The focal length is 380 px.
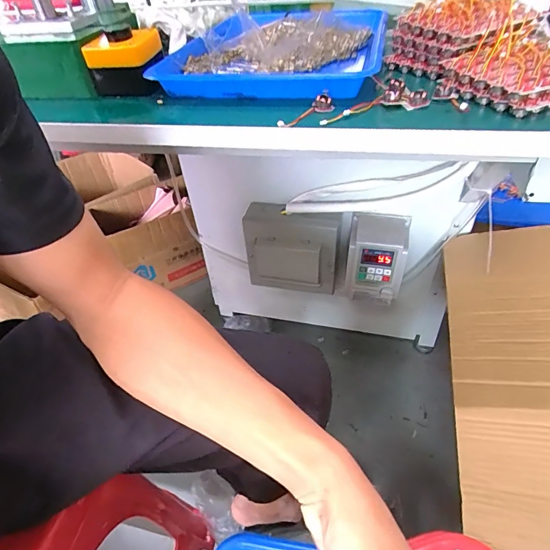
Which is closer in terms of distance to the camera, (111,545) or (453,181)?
(453,181)

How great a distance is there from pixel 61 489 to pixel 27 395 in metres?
0.08

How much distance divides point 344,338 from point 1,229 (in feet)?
3.11

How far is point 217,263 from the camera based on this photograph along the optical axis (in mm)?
968

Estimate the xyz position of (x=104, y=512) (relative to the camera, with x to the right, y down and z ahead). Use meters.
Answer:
(-0.211, 0.294, 0.462)

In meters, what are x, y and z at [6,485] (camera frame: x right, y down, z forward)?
(-0.218, 0.172, 0.304)

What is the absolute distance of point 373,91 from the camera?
397 mm

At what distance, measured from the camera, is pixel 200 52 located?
0.51 meters

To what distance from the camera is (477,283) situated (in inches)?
25.65

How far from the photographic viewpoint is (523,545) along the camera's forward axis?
1.153ft

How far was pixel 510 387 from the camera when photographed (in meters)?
0.48

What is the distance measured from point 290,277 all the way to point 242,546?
0.54m

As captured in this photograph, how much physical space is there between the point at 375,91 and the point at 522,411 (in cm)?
40.6

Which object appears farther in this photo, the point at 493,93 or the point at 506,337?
the point at 506,337

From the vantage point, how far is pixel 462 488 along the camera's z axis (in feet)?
1.31

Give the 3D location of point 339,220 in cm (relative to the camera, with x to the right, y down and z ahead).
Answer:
(12.9, -10.9, 75.5)

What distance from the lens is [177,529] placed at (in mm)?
615

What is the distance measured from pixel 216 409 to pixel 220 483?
0.64 m

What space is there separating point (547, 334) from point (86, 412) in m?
0.57

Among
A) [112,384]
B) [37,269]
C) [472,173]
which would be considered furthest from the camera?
[472,173]

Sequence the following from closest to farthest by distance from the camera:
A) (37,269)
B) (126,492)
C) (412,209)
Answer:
(37,269) → (126,492) → (412,209)

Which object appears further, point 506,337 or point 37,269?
point 506,337

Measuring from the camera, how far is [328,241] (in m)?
0.73
